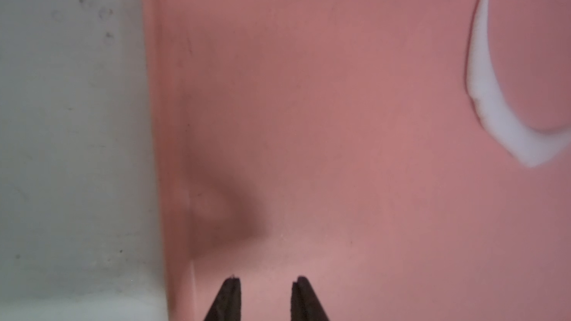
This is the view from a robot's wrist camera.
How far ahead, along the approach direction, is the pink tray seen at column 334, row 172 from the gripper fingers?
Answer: 40mm
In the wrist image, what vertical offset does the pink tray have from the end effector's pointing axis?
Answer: up 22mm
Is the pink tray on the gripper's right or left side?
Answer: right
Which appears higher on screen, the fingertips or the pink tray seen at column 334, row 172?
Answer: the pink tray seen at column 334, row 172
